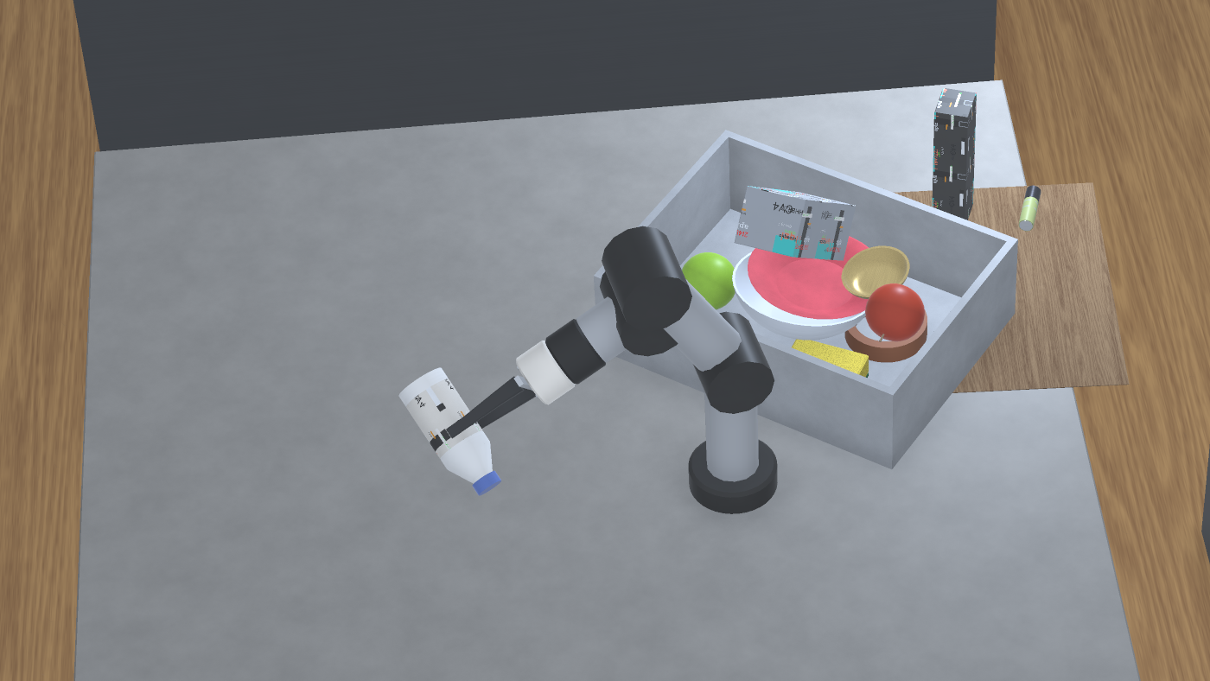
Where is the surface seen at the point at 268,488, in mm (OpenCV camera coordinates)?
(-388, 171, 4386)

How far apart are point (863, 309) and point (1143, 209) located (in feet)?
5.422

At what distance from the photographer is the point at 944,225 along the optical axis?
450.0 cm

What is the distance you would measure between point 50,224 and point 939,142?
1.985 m

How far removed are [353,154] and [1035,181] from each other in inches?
62.93

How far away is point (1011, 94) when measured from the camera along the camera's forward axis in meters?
6.205

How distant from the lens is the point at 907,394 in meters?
4.322

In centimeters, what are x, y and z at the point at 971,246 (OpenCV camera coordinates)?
(43.3, -11.1, 449.7)

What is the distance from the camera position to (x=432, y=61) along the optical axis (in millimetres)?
4930

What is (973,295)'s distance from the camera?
439.4 cm

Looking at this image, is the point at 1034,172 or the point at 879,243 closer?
the point at 879,243

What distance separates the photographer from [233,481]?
4.396 metres

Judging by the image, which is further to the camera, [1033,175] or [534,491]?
[1033,175]

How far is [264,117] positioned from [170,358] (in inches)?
20.96

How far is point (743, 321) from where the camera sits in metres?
4.231

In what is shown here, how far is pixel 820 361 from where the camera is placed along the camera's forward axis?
4.325 m
